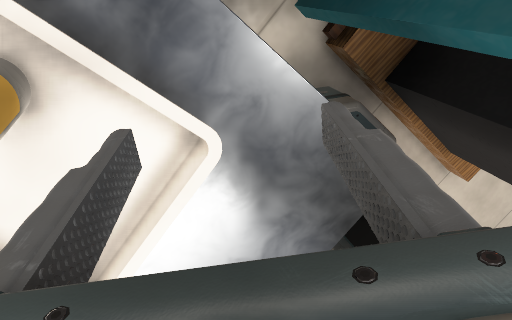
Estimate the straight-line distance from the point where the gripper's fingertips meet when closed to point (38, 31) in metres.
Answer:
0.244

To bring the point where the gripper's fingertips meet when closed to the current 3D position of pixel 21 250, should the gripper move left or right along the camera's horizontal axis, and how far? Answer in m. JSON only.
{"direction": "left", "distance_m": 0.054}

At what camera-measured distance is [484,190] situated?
2.009 metres

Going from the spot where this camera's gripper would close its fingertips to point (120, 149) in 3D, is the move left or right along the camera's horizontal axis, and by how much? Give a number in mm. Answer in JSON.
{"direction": "left", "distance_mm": 50}

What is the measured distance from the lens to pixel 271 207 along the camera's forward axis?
1.872ft

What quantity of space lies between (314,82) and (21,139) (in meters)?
1.170

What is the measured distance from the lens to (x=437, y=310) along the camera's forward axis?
0.063m

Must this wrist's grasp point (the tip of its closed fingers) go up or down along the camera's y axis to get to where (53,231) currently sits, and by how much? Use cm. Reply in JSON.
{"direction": "down", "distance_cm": 3.5}

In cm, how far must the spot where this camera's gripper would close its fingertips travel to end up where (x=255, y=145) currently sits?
31.2

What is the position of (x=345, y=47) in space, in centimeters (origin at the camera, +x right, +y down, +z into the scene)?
(30.4, -38.2, 128.8)

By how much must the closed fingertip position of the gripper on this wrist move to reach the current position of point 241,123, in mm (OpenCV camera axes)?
(-5, -35, 292)

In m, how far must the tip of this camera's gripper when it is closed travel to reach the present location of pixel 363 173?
0.088

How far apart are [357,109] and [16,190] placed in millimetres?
1035

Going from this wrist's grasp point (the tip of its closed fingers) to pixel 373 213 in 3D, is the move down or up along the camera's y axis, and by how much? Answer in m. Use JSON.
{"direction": "down", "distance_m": 0.032}

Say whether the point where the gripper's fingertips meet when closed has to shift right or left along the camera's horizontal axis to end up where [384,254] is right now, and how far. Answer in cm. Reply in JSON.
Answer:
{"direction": "right", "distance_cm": 4.0}

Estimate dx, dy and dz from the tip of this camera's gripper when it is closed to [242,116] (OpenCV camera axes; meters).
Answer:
(-0.003, -0.044, 0.288)

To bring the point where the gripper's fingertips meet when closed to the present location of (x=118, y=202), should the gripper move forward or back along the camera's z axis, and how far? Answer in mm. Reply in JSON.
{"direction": "back", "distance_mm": 40}

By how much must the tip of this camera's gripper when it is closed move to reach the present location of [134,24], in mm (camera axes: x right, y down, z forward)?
(-118, -134, 206)

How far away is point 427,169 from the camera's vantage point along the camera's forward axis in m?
1.820

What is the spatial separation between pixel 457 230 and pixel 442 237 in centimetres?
2.0
